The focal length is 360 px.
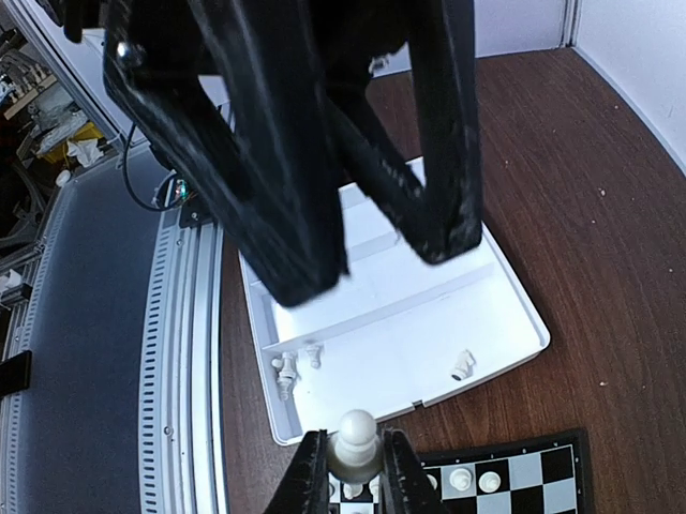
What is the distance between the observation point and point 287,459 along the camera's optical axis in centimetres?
33.1

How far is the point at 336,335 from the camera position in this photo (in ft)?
1.263

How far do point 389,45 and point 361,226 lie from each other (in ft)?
1.192

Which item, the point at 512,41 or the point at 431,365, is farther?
the point at 512,41

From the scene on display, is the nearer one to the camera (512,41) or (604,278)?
(604,278)

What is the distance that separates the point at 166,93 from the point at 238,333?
1.266 feet

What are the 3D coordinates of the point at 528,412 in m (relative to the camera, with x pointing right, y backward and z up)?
(0.176, -0.303, -0.155)

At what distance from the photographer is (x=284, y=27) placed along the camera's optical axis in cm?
3.8

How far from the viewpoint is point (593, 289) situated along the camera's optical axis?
34.4 centimetres

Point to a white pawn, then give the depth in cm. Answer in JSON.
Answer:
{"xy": [354, 437], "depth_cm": 7.2}

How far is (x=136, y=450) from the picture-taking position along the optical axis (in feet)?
1.182

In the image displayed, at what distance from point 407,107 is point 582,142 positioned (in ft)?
0.930

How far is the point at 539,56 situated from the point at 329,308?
2.024 ft

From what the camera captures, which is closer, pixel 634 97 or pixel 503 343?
pixel 503 343

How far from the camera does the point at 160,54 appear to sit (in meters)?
0.062

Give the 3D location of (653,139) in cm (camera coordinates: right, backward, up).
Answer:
(48.8, -42.0, 18.4)

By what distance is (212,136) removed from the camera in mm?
62

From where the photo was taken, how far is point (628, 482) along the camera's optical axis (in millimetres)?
235
